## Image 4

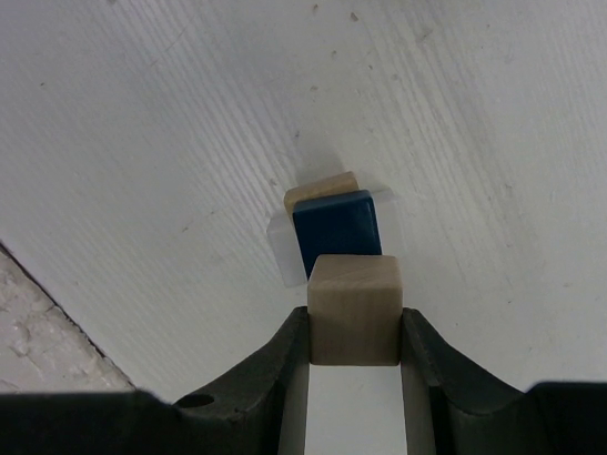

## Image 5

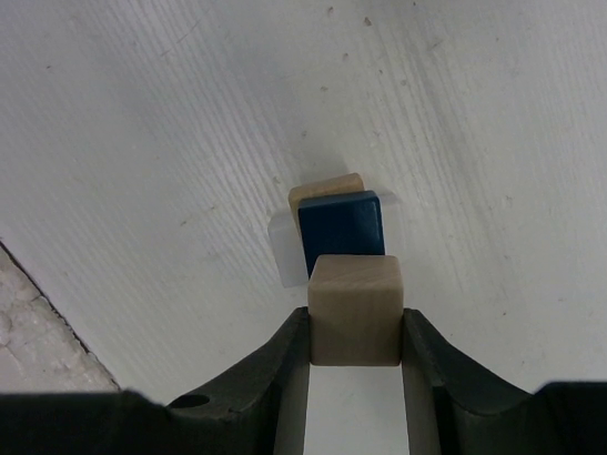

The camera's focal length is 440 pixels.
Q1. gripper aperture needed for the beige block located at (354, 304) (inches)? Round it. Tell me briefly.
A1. Somewhere near 1 inch.

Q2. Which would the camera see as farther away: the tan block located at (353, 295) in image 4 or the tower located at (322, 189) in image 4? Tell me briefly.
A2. I think the tower.

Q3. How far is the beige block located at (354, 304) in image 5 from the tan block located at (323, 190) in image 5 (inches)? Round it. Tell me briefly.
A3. Roughly 2 inches.

